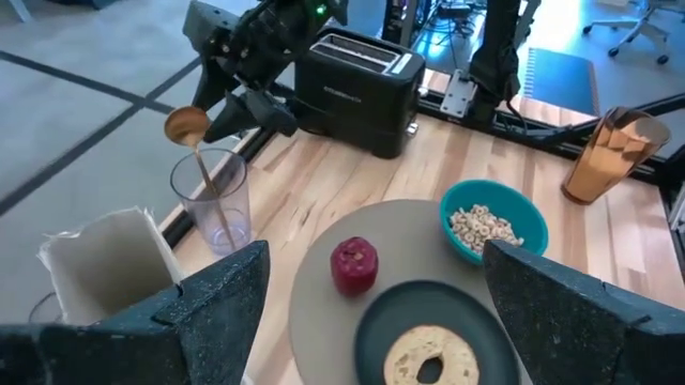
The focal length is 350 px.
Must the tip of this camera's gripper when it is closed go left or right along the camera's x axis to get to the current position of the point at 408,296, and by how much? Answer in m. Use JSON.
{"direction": "right", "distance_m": 0.073}

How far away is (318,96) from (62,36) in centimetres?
288.0

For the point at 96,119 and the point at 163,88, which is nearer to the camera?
the point at 96,119

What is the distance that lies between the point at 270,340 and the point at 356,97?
1.319 feet

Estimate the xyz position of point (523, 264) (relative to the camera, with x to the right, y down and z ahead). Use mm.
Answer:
(44, 17, 86)

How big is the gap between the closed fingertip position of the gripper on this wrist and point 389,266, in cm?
41.4

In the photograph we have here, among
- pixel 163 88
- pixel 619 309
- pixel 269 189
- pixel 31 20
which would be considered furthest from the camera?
pixel 31 20

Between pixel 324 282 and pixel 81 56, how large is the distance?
9.093ft

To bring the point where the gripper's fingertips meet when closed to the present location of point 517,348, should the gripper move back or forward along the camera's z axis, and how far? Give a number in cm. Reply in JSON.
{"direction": "back", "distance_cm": 2.0}

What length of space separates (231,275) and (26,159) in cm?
227.4

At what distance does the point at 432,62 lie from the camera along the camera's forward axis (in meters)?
2.555

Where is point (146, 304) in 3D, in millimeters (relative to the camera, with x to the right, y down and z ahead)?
(-38, 20, 65)

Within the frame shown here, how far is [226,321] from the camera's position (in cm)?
7.6

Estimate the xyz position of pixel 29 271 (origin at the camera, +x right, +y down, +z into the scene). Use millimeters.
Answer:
(-1243, 295, 1348)

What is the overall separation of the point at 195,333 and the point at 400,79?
0.545 metres

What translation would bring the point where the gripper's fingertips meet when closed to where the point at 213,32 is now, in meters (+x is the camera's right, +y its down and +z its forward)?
(-0.134, -0.173, 0.214)

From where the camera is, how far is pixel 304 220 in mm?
555

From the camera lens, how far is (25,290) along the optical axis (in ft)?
4.255

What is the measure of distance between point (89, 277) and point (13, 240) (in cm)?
173.4

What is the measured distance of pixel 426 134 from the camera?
720mm

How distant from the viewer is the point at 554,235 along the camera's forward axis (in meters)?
0.573

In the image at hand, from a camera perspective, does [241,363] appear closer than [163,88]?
Yes

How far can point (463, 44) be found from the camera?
2783mm

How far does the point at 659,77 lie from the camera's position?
2771mm

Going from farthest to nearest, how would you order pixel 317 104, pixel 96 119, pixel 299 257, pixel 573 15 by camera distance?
pixel 573 15 → pixel 96 119 → pixel 317 104 → pixel 299 257

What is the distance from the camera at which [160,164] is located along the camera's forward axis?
1.753 m

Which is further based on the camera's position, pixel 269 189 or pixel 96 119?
pixel 96 119
